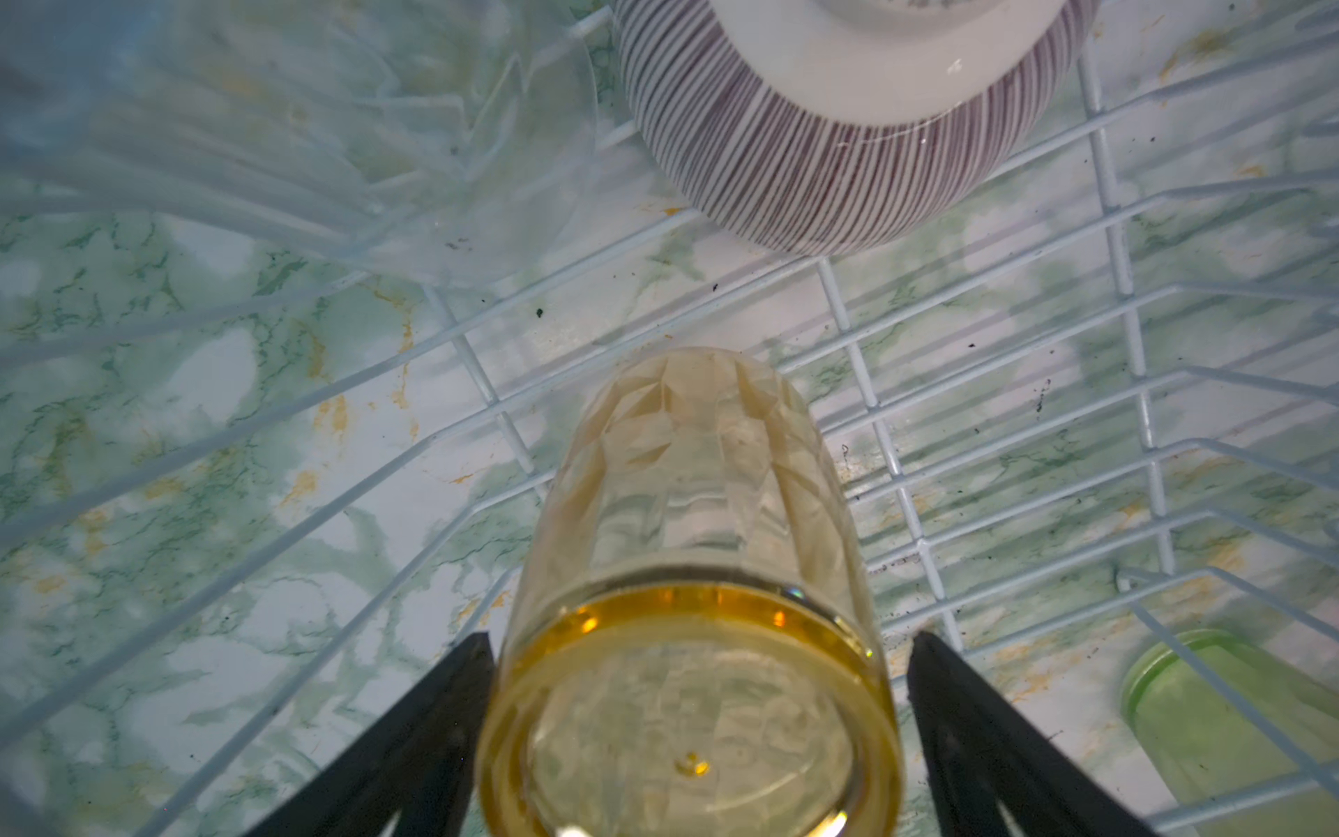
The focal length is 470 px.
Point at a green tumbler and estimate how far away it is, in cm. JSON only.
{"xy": [1211, 754], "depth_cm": 18.0}
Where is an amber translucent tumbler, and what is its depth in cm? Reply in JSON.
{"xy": [699, 582], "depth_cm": 6.2}
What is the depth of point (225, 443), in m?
0.176
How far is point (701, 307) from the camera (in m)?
0.165
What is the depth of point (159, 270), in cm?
16.0
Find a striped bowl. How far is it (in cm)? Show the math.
Location: (811, 184)
Edges: (639, 127), (1031, 127)
Size in pixels = 1031 - 639 = 392 px
True size: about 8.7 cm
Depth = focal length * true size / size in pixels = 470 * 8.7 / 392 = 10.4 cm
